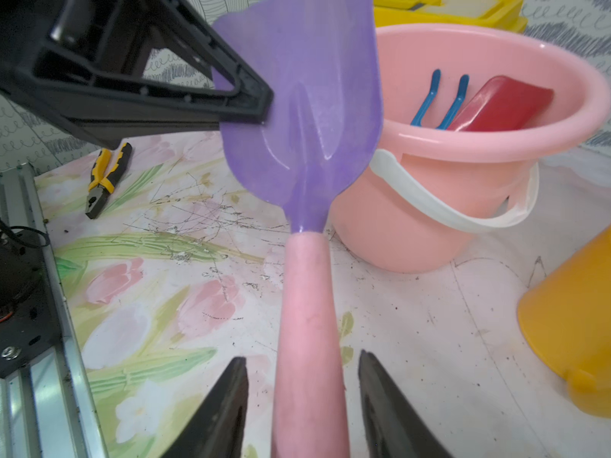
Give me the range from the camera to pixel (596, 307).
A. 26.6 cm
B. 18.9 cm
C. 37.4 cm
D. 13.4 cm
B
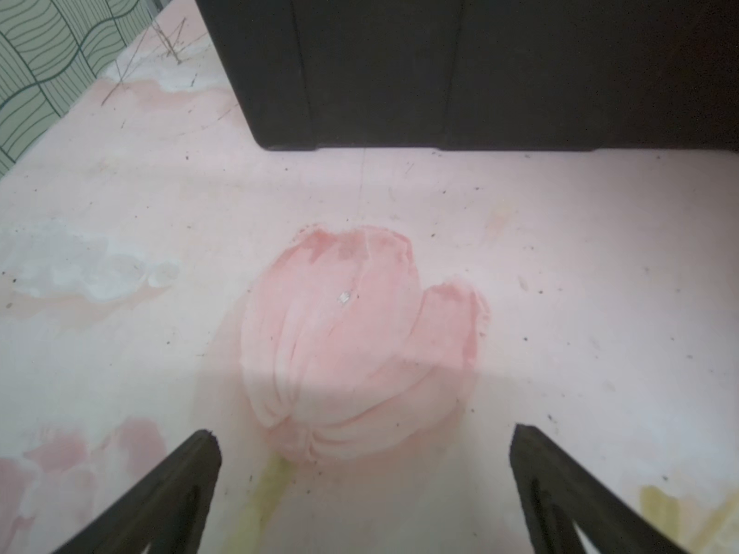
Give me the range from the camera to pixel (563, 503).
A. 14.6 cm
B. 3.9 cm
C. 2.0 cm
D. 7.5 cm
D
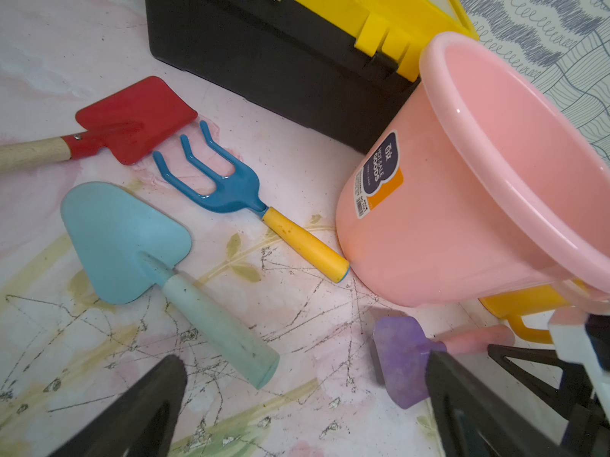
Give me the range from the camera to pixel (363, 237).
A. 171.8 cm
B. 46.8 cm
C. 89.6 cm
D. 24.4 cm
D
